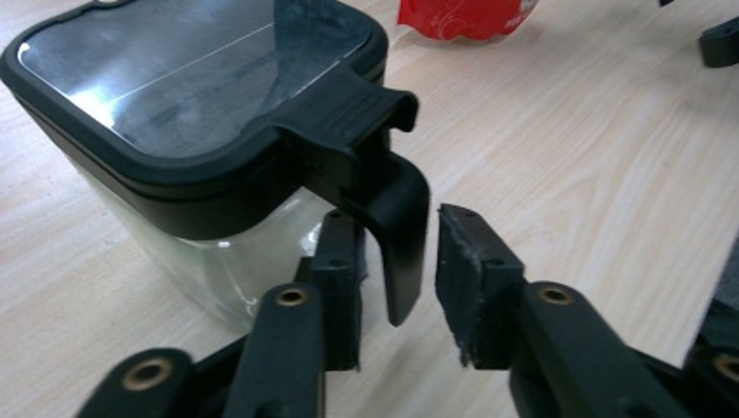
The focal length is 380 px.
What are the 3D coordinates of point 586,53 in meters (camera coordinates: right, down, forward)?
(0.149, -0.107, 0.257)

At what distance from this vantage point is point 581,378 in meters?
0.052

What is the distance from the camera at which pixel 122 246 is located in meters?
0.156

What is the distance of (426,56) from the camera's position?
0.810ft

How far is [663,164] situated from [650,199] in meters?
0.030

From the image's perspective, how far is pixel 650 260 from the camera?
0.164 meters

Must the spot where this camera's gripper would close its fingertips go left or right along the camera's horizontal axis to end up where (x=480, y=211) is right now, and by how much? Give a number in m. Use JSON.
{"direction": "right", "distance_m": 0.041}

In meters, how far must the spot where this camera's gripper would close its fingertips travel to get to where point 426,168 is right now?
0.082

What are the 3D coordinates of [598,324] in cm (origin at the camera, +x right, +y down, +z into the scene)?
(3.8, 1.9, 6.3)

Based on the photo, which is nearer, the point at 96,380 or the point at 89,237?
the point at 96,380

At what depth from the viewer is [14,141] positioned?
7.38 inches

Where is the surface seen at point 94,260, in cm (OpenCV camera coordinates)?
(-11.1, 2.1, 15.2)

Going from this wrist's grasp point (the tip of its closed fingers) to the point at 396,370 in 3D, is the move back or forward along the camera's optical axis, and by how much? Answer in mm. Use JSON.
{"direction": "forward", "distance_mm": 19}

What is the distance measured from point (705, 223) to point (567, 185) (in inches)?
2.51

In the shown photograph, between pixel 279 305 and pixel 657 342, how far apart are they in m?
0.150

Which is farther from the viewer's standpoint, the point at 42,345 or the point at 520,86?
the point at 520,86

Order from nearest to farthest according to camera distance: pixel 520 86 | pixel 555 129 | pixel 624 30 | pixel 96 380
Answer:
1. pixel 96 380
2. pixel 555 129
3. pixel 520 86
4. pixel 624 30

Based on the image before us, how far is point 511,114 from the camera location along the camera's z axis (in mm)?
216

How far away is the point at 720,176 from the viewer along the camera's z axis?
0.638 feet

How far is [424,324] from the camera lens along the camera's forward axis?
0.142m

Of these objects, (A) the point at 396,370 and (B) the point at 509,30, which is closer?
(A) the point at 396,370

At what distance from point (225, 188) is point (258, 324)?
0.028 metres

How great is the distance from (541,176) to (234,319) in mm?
154

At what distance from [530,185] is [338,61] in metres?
0.129

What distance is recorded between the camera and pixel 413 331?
0.141 m

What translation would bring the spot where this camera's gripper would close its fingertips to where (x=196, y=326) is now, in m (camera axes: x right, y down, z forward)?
(-0.073, 0.036, 0.025)

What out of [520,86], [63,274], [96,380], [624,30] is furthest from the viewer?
[624,30]
